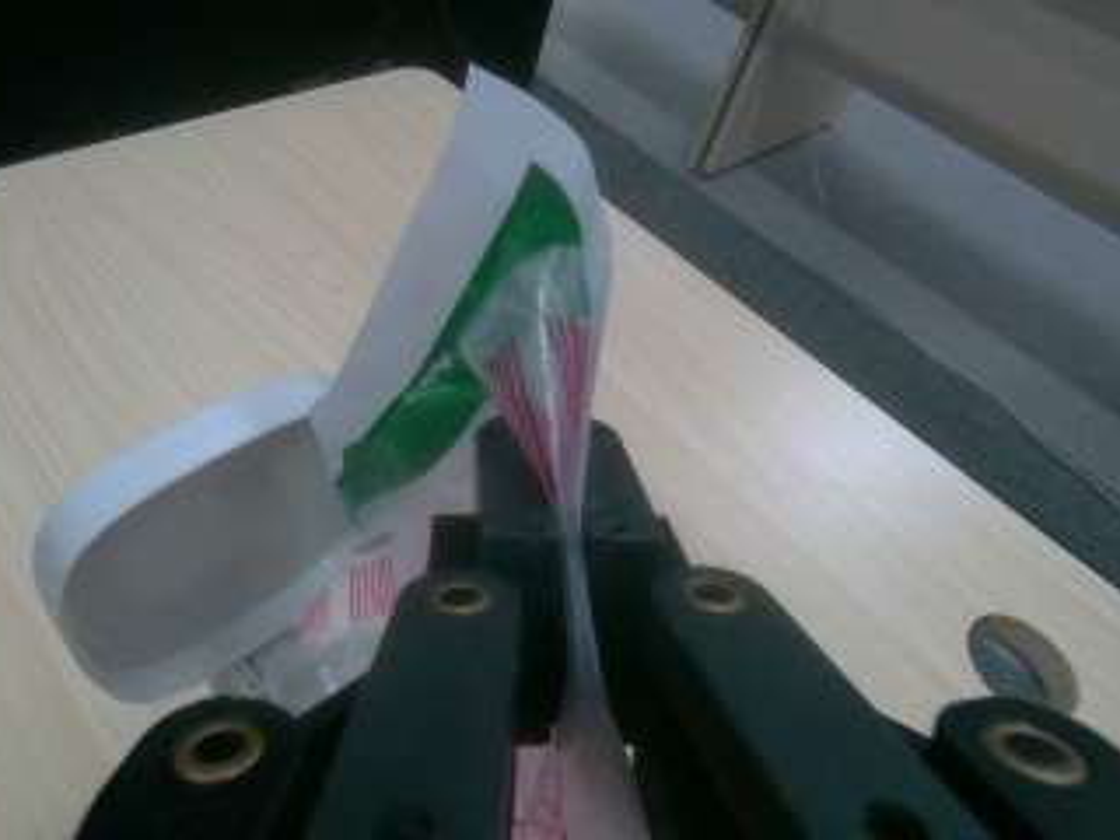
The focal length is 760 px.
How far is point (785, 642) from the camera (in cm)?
6.3
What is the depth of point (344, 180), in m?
0.479
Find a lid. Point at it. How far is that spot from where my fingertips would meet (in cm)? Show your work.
Where the fingertips would meet: pixel (527, 464), depth ≈ 11.2 cm
Lid: pixel (187, 537), depth ≈ 14.8 cm
Forward = object depth - fingertip depth = 14.8 - 11.2 = 3.6 cm
Right of the fingertips ≈ -6.4 cm
Down from the fingertips ≈ 1.7 cm
Total distance = √(forward² + right² + down²) = √(3.6² + (-6.4)² + 1.7²) = 7.5 cm
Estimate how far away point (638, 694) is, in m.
0.073
